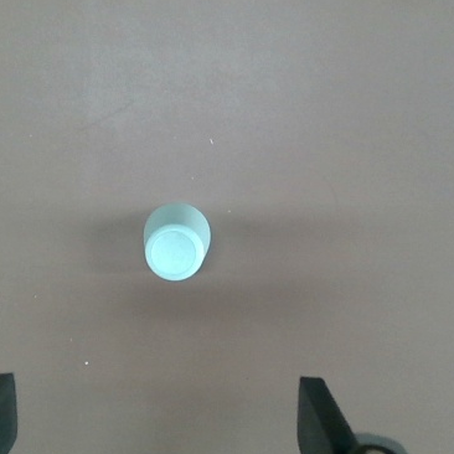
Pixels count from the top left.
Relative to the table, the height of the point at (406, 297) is 0.0 centimetres.
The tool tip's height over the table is 38.1 centimetres.
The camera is 53.2 centimetres above the table.
